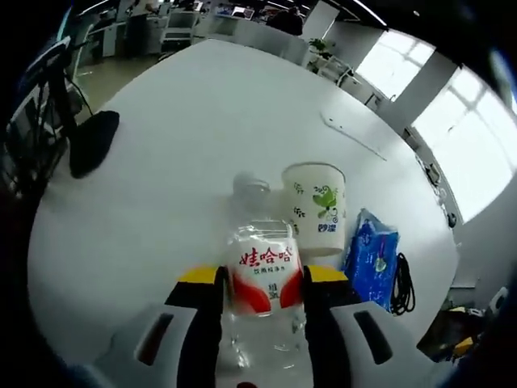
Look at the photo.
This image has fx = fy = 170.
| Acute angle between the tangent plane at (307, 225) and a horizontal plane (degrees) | 47 |
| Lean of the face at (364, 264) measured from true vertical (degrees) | 88 |
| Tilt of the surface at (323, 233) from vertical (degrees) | 65 |
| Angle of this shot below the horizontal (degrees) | 53 |
